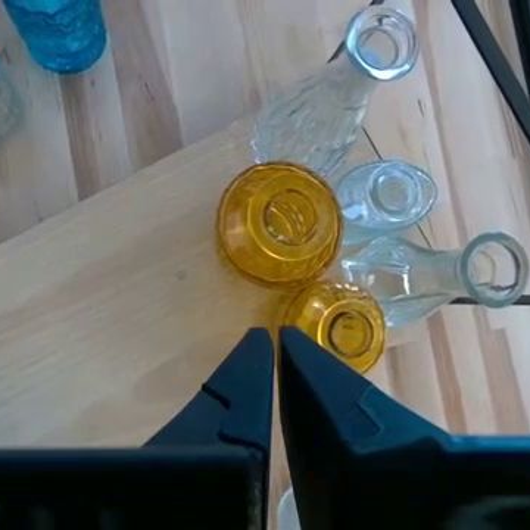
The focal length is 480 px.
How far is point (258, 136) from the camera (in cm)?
33.8
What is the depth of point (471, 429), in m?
0.407
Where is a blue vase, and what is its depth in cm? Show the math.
Pixel: (61, 24)
Endpoints: (22, 36), (105, 36)
Span in pixels = 105 - 22 = 83 px
True span ≈ 5.9 cm
Distance from the camera = focal length · true span / span in pixels = 480 · 5.9 / 83 = 34.1 cm
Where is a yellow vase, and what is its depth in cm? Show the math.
Pixel: (280, 208)
Endpoints: (278, 162), (278, 287)
Span in pixels = 287 - 162 = 125 px
True span ≈ 7.0 cm
Distance from the camera = focal length · true span / span in pixels = 480 · 7.0 / 125 = 26.9 cm
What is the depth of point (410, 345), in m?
0.403
